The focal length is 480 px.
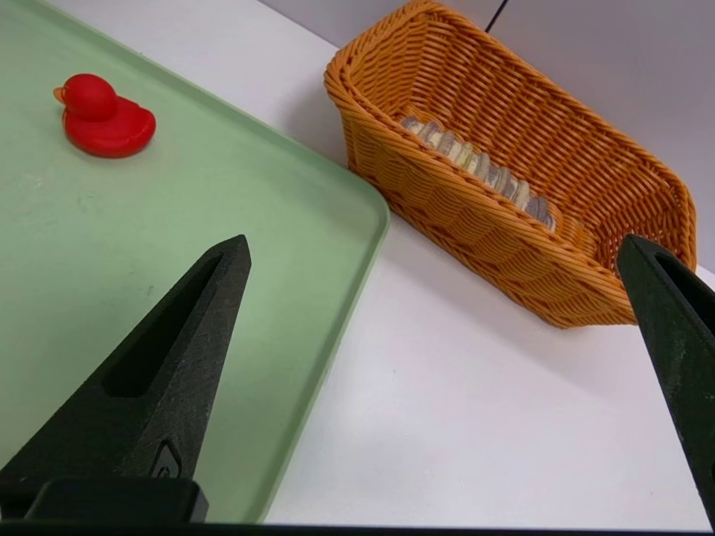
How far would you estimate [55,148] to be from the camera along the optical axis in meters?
0.303

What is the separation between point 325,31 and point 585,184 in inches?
11.26

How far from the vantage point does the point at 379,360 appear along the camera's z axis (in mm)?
304

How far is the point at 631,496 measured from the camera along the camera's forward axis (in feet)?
1.026

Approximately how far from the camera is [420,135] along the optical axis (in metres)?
0.351

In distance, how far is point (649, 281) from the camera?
0.319 ft

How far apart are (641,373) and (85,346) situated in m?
0.395

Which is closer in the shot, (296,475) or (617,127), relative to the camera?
(296,475)

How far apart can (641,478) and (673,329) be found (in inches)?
12.13

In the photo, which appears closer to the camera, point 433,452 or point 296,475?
point 296,475

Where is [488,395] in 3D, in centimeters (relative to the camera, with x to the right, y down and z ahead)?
(8.8, 8.6, 31.8)

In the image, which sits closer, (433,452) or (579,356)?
(433,452)

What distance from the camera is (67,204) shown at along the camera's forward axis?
287 mm

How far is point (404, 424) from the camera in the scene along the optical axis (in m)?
0.287

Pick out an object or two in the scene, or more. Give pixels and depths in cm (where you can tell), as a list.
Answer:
- ridged loaf (480, 170)
- orange basket (476, 216): 31.8 cm

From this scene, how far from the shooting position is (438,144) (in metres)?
0.352

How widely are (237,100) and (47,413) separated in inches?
10.10

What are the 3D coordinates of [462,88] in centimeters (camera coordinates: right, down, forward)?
(9.6, -16.3, 43.3)
